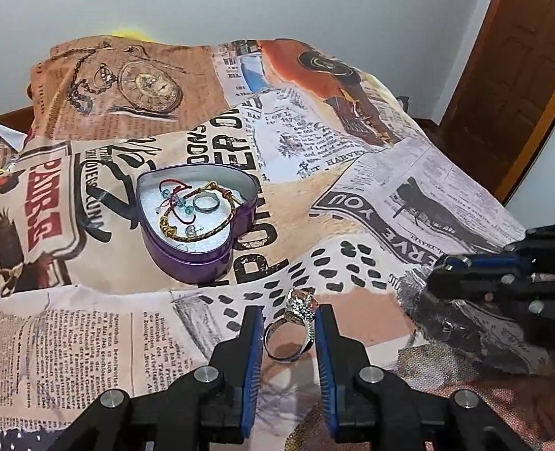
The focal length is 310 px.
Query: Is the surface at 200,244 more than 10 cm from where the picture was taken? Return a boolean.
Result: true
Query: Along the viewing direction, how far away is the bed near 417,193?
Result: around 31.6 cm
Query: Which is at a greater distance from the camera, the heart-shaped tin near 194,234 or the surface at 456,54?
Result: the surface at 456,54
